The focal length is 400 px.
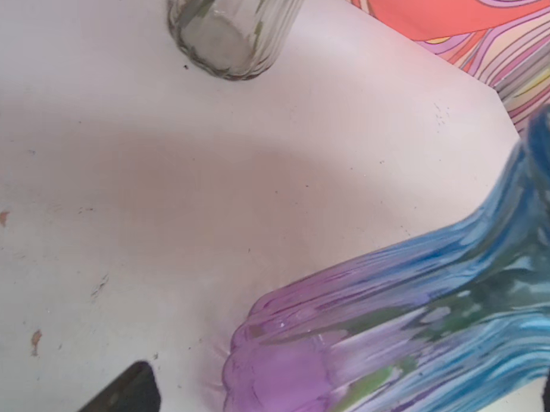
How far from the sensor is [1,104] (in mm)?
265

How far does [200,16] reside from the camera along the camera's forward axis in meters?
0.333

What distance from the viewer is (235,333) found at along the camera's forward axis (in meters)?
0.253

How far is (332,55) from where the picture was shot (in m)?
0.498

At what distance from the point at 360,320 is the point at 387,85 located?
0.431m

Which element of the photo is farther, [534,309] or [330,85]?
[330,85]

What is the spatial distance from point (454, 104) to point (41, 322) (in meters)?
0.627

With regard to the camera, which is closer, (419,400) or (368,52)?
(419,400)

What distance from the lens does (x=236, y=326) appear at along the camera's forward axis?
27.5cm

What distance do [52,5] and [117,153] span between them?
123mm

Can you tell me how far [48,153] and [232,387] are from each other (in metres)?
0.168

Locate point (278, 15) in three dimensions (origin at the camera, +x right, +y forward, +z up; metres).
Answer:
(0.004, 0.327, 0.150)

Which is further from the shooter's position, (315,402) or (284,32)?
(284,32)

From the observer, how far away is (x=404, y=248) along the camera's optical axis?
7.05 inches

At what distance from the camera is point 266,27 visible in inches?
13.14

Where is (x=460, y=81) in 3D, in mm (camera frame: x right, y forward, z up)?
(363, 710, 228)

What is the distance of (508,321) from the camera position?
0.126 meters
